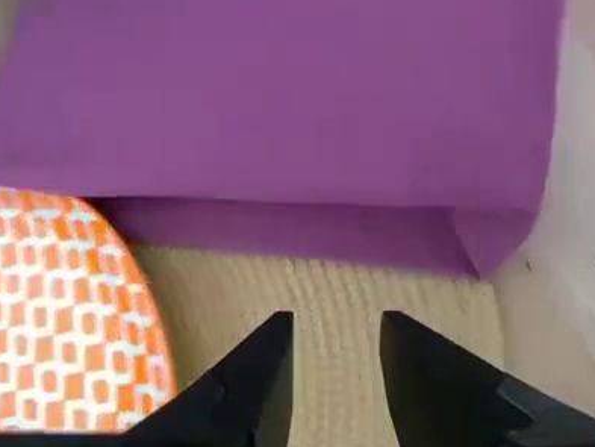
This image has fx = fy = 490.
(1) Can you tell how far the spot at pixel [84, 246] is from the camera, in cm? Tell me briefly.
Solution: The spot at pixel [84, 246] lies at roughly 20.3 cm from the camera.
(2) how far away is the spot at pixel [297, 221] from the camera in this shot
(Unit: cm) Tell me briefly.
Solution: The spot at pixel [297, 221] sits 18.3 cm from the camera.
(3) At what distance from the camera does the spot at pixel [589, 162] appear, in cm? Tell me briefly.
Solution: The camera sees the spot at pixel [589, 162] at a depth of 15.1 cm.
(4) How far into the scene is the spot at pixel [336, 405], counting from the camera, in cm? Tell me briefly.
Solution: From where the picture was taken, the spot at pixel [336, 405] is about 16.8 cm away.
(5) depth of the spot at pixel [280, 129]
(Unit: cm) Tell me briefly.
Solution: The depth of the spot at pixel [280, 129] is 18.5 cm.
(6) Tell me how far into the scene the spot at pixel [391, 209] sits, measured from the camera. (Unit: cm) Tell me briefly.
Solution: The distance between the lens and the spot at pixel [391, 209] is 17.3 cm.
(7) Is the spot at pixel [230, 206] more than 8 cm from where the picture was taken? Yes or no?
Solution: yes
